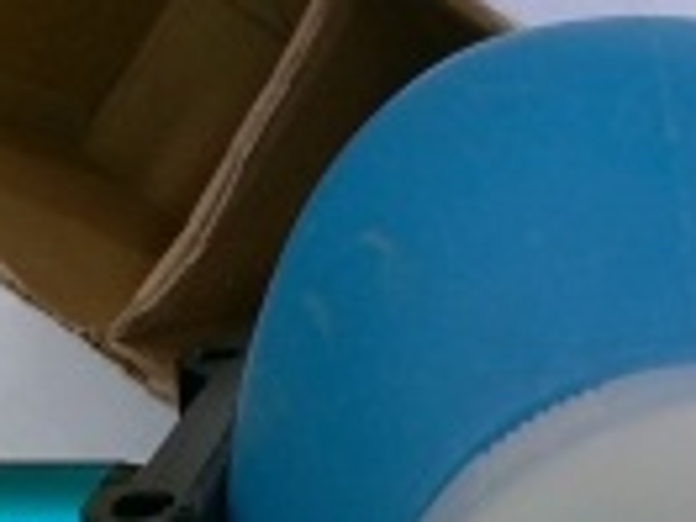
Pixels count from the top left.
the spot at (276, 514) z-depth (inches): 3.3
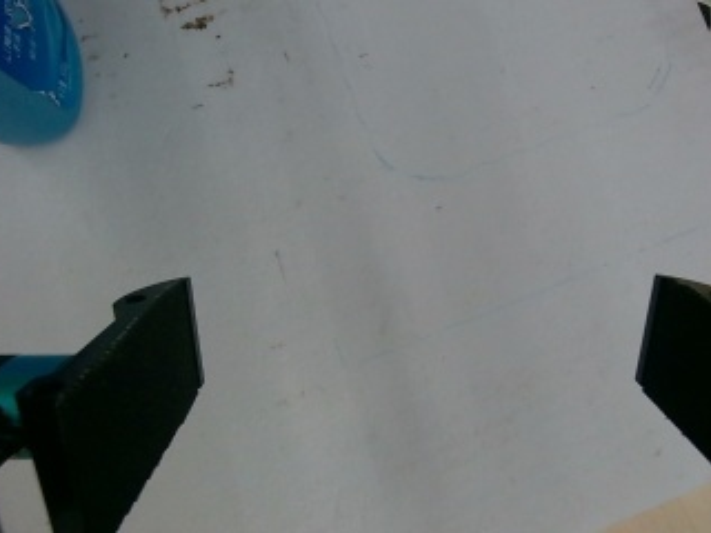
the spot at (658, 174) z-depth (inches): 10.1
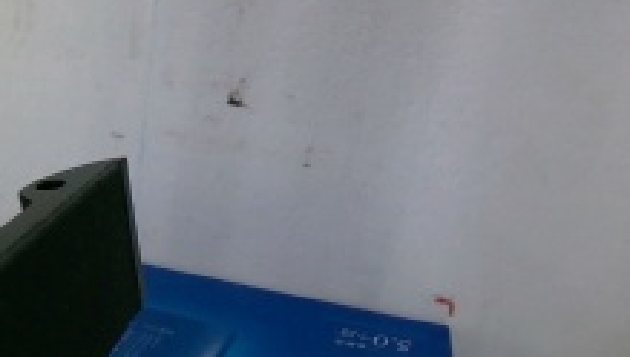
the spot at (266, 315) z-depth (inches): 11.0
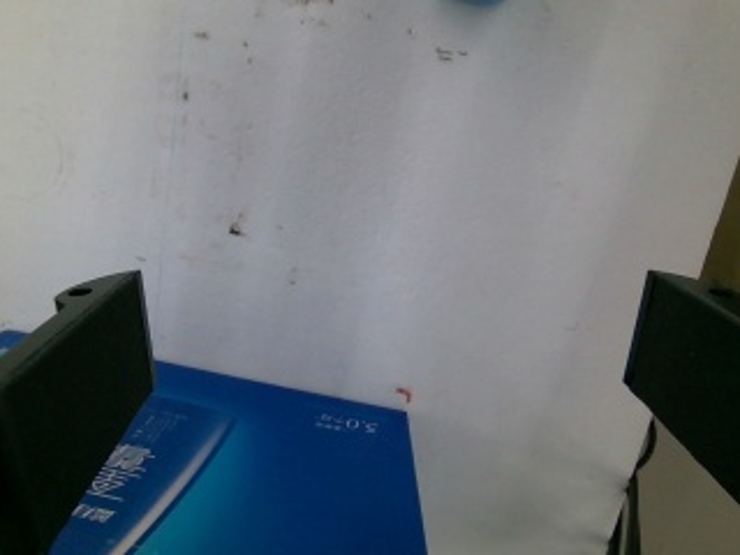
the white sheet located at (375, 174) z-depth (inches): 10.7
